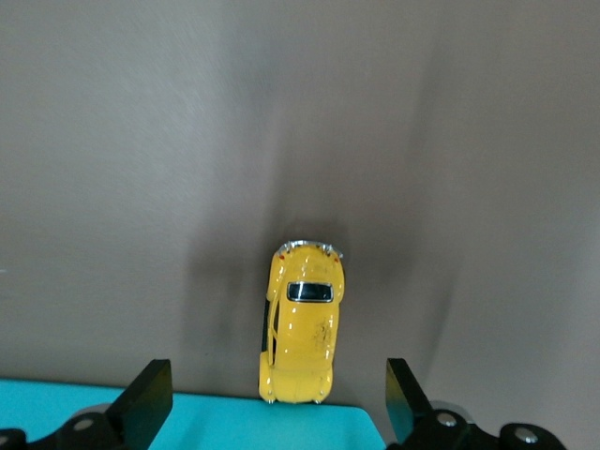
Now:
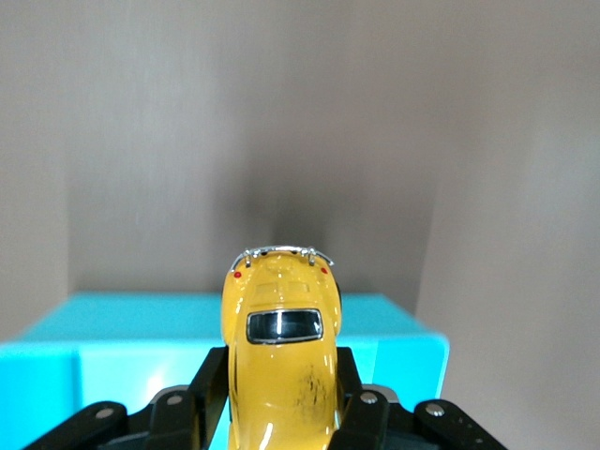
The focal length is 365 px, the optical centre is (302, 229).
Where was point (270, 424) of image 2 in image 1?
moved
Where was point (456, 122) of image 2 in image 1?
[504, 174]
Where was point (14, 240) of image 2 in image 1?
out of view
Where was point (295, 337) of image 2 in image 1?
moved
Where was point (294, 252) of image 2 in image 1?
moved
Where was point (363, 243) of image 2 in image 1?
[343, 336]
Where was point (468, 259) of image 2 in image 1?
[498, 370]
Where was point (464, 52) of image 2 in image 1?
[530, 69]
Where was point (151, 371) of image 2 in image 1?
out of view
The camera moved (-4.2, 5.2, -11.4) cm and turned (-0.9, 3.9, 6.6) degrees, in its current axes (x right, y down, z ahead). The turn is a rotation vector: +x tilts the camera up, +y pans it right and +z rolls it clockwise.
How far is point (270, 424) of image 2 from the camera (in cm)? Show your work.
Match in image 1: it moved, so can't triangulate
Depth ≈ 11.9 cm
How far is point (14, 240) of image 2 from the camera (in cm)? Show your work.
Match in image 1: out of view, so can't triangulate
Depth ≈ 29.3 cm
